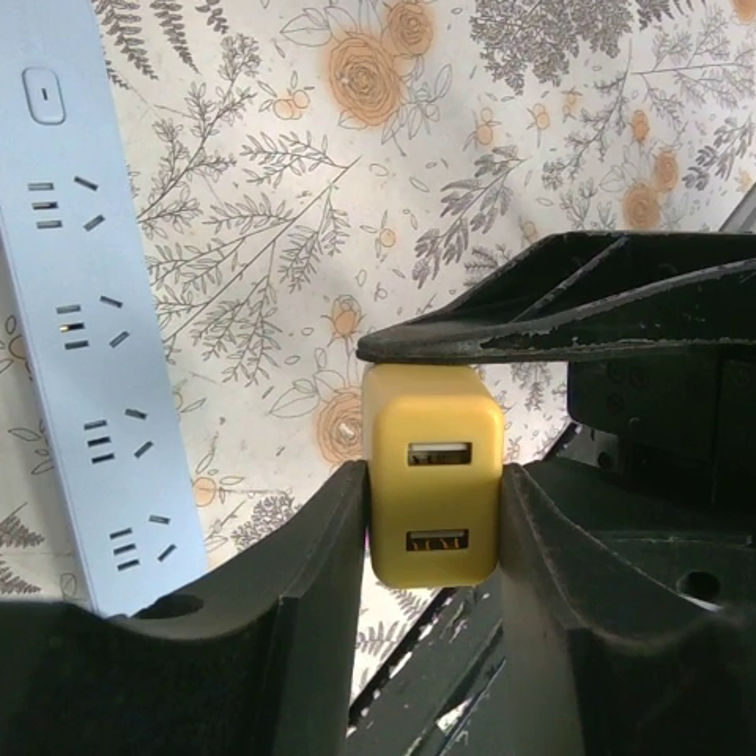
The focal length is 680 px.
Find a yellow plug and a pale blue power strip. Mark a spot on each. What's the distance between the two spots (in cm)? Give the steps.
Yellow plug: pixel (433, 424), depth ≈ 12.8 cm
Pale blue power strip: pixel (25, 40), depth ≈ 22.3 cm
Offset in the image plane ≈ 18.4 cm
Depth offset = 22.3 − 12.8 = 9.5 cm
Distance = √(offset in the image plane² + depth offset²) = √(18.4² + 9.5²) = 20.7 cm
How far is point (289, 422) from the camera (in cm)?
31.8
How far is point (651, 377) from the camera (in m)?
0.192
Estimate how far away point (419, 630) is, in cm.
37.2
